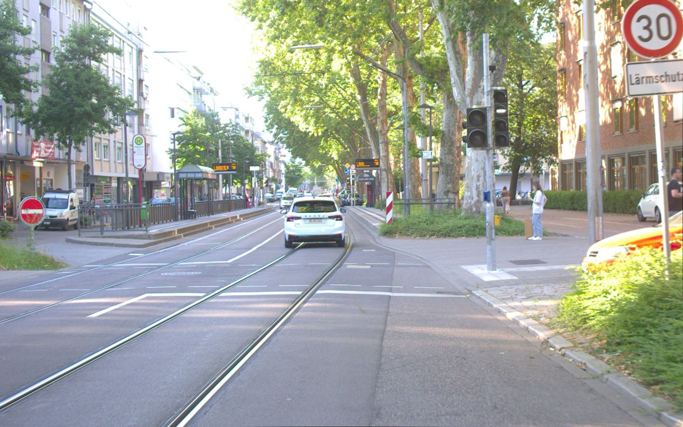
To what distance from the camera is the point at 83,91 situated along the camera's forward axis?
60386 millimetres

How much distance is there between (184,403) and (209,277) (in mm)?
13676

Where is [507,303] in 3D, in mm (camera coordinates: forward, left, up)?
(16968, -2334, -1308)

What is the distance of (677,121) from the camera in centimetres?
5645

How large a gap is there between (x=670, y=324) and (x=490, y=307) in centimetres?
654

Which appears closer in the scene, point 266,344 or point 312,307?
point 266,344

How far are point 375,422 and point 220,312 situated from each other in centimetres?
787

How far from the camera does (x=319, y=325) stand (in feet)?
46.3

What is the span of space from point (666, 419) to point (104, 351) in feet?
19.1

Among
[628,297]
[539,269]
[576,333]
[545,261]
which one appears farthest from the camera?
[545,261]

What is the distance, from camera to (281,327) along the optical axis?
14.0 meters

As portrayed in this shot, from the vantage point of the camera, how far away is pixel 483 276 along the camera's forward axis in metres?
22.4

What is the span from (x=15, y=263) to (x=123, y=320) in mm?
12625

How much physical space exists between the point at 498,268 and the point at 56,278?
8350 mm

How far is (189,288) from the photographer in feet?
64.3

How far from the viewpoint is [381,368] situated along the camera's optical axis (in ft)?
35.2

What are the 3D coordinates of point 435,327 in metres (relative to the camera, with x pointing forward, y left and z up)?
(14.17, -1.12, -1.36)

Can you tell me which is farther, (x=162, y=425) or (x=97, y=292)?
(x=97, y=292)

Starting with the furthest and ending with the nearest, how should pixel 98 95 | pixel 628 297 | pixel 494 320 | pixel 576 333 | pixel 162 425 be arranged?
pixel 98 95 > pixel 494 320 > pixel 576 333 > pixel 628 297 > pixel 162 425

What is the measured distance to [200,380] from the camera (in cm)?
998

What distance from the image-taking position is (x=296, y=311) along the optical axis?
15796 millimetres

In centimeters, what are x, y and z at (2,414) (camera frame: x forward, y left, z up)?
(872, 241, -146)

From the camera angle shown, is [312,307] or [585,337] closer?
[585,337]
